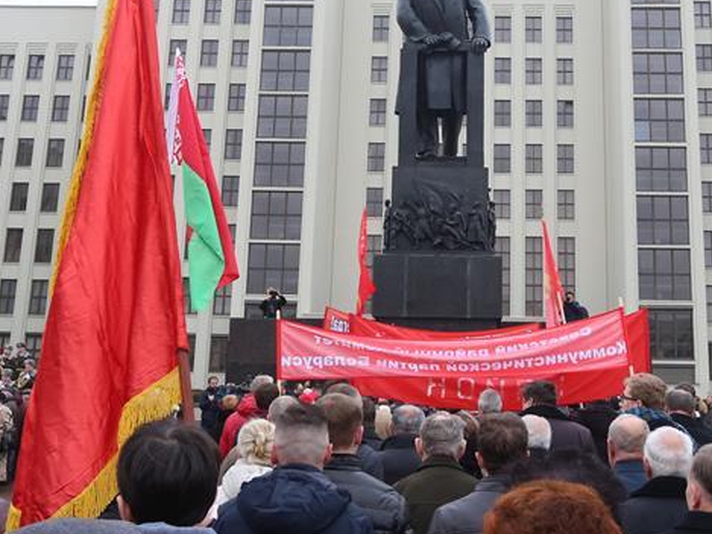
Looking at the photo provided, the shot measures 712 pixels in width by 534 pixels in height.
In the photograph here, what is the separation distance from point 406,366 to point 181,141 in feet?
9.59

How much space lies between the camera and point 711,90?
49.7 meters

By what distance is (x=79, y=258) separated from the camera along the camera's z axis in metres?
4.31

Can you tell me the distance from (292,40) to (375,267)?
142 feet

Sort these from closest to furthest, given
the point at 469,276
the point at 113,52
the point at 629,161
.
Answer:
the point at 113,52 < the point at 469,276 < the point at 629,161

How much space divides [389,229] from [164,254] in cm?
693

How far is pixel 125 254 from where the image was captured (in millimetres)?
4568

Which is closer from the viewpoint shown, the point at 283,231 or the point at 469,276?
the point at 469,276

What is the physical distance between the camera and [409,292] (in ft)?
36.0

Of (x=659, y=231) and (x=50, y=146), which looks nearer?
(x=659, y=231)

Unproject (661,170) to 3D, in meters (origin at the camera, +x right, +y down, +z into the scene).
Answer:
(18.23, -5.76, 48.00)

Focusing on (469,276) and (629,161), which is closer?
(469,276)

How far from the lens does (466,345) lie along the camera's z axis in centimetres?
756

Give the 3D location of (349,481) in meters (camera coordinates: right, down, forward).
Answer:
(-0.02, 1.00, 3.92)

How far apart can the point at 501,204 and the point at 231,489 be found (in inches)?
1828

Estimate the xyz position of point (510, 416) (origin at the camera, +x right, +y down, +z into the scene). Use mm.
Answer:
(815, 785, 4320)

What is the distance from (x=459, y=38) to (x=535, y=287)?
123 feet

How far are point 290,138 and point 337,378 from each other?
43.9 metres

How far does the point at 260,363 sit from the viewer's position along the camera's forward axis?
16044 mm

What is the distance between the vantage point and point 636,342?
25.3ft

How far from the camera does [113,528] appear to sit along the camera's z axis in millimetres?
1893

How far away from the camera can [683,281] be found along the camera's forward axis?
154 ft

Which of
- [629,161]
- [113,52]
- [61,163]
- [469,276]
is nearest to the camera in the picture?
[113,52]
